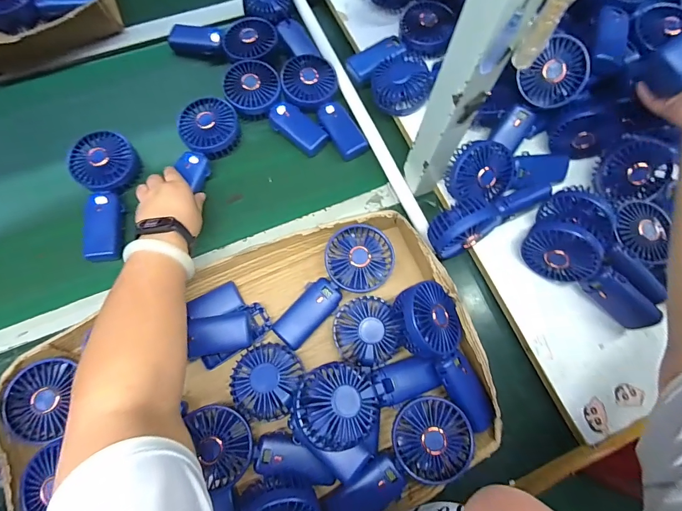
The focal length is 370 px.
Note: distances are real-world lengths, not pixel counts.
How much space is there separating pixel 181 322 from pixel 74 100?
53.3 centimetres

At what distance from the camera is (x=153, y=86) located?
25.90 inches

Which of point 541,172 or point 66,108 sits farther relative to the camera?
point 66,108

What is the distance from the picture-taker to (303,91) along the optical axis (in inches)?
22.36

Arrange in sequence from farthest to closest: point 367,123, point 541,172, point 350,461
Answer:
point 367,123 > point 541,172 > point 350,461

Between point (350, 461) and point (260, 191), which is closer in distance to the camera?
point (350, 461)

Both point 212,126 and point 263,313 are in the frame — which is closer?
point 263,313

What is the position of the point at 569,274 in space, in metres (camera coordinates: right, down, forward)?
(0.286, 0.023, 0.459)

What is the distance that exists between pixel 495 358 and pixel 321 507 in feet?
0.931

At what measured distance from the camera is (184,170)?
52.5cm

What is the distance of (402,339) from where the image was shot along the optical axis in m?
0.439

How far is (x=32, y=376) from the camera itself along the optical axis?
40.6 centimetres

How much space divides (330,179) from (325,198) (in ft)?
0.106

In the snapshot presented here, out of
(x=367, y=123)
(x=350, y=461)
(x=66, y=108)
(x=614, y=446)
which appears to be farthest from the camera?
(x=66, y=108)

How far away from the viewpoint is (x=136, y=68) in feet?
2.103

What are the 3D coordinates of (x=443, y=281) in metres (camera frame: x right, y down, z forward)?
(0.129, 0.033, 0.461)

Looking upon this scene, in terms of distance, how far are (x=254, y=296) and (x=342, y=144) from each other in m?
0.264

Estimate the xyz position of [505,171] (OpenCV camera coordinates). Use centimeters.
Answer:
(22.0, -11.2, 49.0)

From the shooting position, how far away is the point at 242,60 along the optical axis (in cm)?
58.2

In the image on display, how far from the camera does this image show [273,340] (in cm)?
45.3

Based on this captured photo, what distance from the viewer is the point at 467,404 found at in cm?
42.6

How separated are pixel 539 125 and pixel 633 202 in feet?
0.544

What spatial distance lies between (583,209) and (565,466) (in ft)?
1.051
